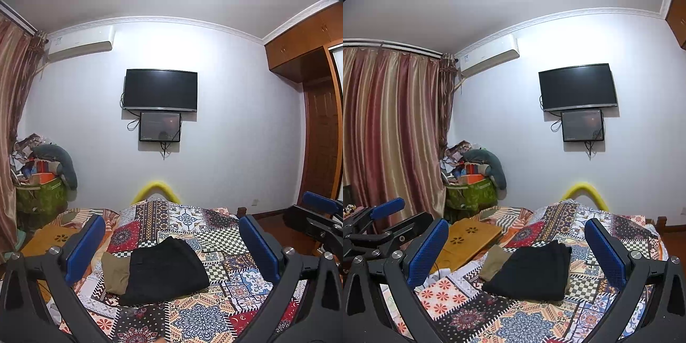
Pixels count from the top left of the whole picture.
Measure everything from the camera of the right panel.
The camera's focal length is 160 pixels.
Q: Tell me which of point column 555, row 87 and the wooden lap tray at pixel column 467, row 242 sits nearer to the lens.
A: the wooden lap tray at pixel column 467, row 242
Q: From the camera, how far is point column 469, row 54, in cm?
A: 177.4 cm
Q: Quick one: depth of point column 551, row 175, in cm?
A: 167.7 cm
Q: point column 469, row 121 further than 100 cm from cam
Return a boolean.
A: true
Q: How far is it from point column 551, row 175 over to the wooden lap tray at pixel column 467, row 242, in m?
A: 1.136 m
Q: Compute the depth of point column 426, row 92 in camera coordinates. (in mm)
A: 1714 mm
